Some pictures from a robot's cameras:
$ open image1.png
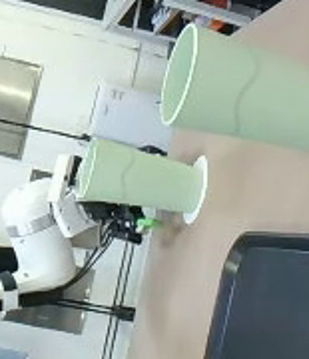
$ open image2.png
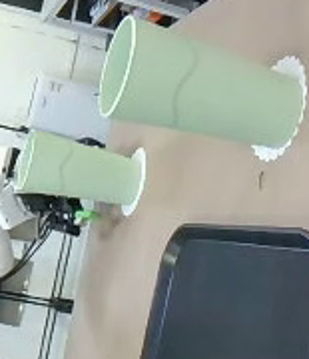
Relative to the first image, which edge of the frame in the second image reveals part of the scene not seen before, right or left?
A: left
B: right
B
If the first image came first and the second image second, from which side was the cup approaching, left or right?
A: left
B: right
B
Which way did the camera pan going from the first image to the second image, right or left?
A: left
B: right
B
